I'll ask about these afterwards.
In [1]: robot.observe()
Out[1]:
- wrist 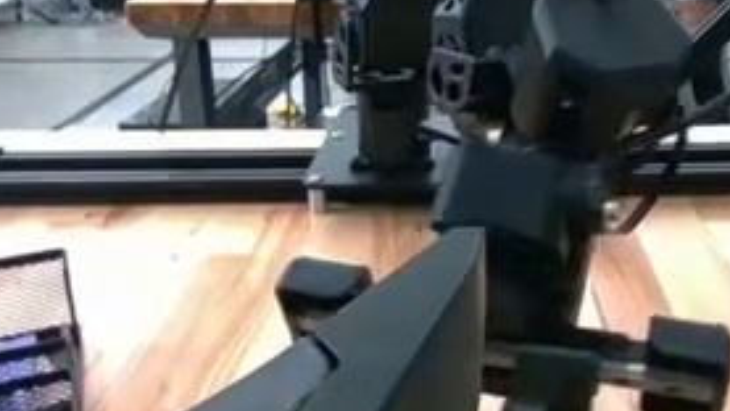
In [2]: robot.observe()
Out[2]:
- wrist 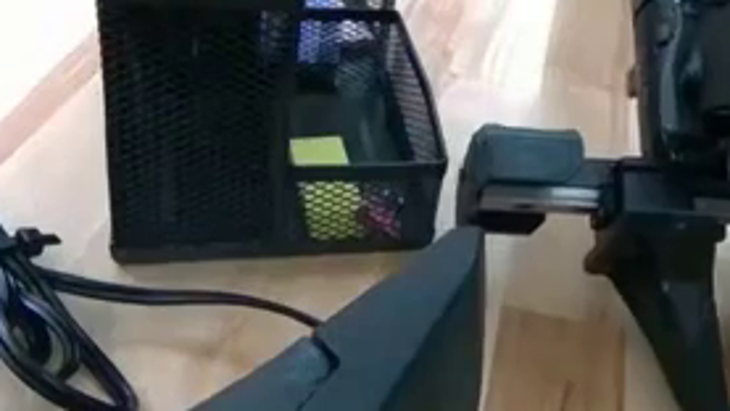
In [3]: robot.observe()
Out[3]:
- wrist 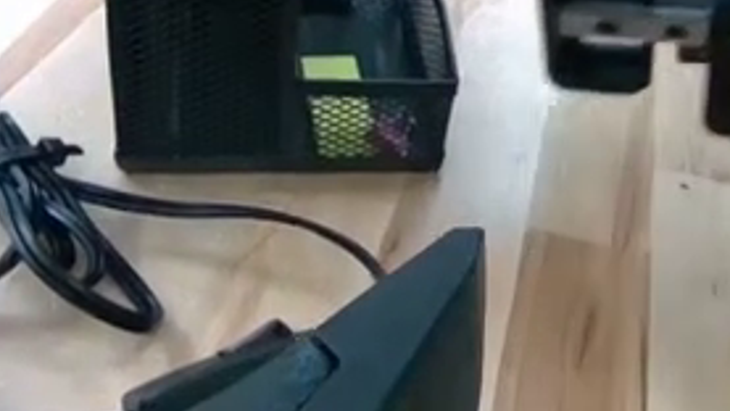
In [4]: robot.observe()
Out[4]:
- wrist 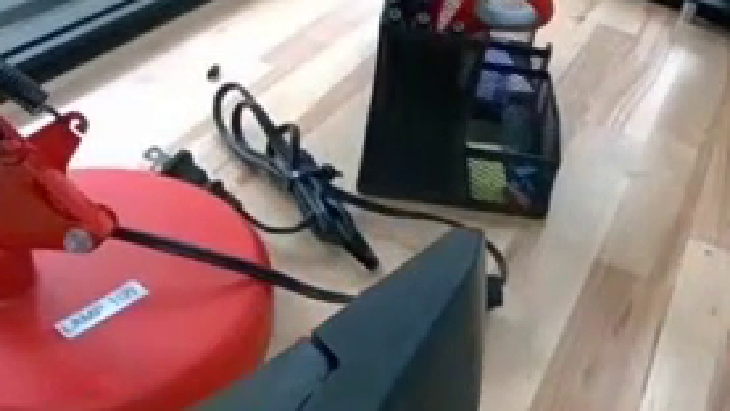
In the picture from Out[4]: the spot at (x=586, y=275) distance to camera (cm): 42.7
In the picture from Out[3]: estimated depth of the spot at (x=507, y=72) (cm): 34.7
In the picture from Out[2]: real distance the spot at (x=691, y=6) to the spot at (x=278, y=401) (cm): 22.5
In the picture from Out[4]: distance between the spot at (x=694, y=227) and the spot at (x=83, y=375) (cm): 31.7
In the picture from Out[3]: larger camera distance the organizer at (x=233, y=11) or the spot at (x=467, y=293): organizer at (x=233, y=11)
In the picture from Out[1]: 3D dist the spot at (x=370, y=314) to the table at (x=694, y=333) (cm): 27.2
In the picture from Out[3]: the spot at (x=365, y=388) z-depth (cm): 6.8
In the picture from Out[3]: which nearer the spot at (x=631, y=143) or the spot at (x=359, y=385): spot at (x=359, y=385)
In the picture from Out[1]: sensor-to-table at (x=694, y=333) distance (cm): 31.9
